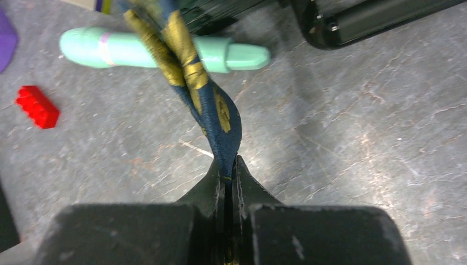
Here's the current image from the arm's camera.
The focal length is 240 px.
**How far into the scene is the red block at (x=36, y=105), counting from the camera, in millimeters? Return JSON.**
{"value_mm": 339}

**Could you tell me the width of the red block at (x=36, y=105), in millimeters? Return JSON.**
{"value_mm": 36}

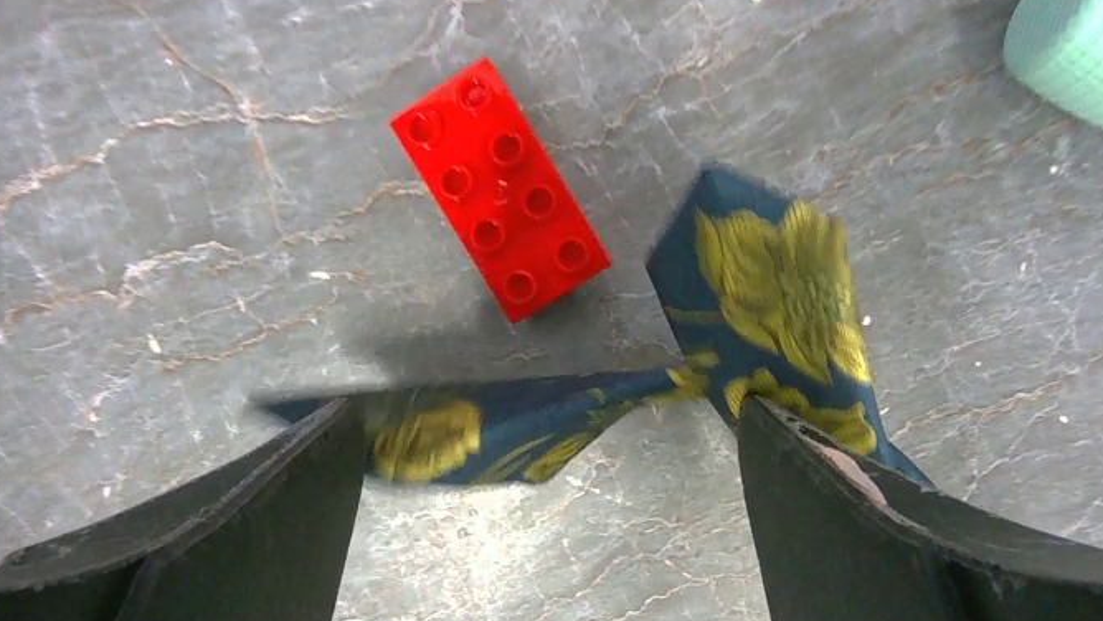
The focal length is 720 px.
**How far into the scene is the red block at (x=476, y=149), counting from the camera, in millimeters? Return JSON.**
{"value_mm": 187}

